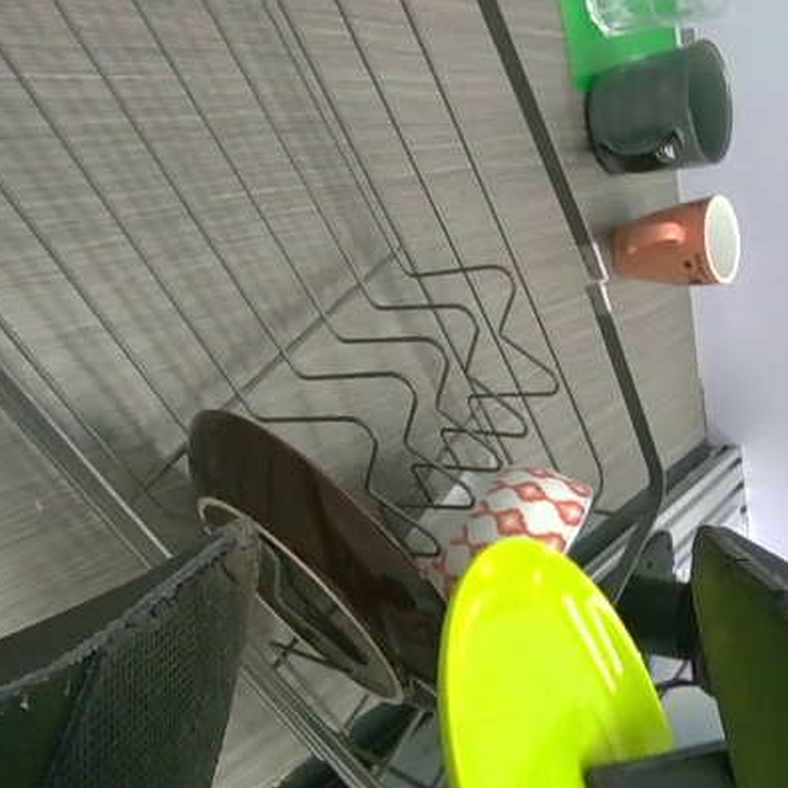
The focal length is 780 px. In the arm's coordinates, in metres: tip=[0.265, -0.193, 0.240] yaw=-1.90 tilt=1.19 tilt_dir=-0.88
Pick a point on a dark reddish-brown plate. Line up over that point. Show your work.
Dark reddish-brown plate: pixel (309, 548)
Going straight down, the gripper lands at: (6, 493)
Gap right in the image ≈ 0.049 m
Gap up in the image ≈ -0.017 m
Image right, in the arm's axes = (cos(yaw), sin(yaw)) = (cos(-1.90), sin(-1.90)) = (-0.323, -0.946)
Image up, in the arm's axes = (-sin(yaw), cos(yaw)) = (0.946, -0.323)
Move = gap right × image right + gap up × image up = 0.049 × (-0.323, -0.946) + (-0.017) × (0.946, -0.323) = (-0.032, -0.041) m
Goal = tip + move = (0.265, -0.193) + (-0.032, -0.041) = (0.233, -0.234) m
Distance to move = √((-0.032)² + (-0.041)²) = 0.052 m
Already lined up (within 0.02 m)? 0.052 ≥ 0.02, so no
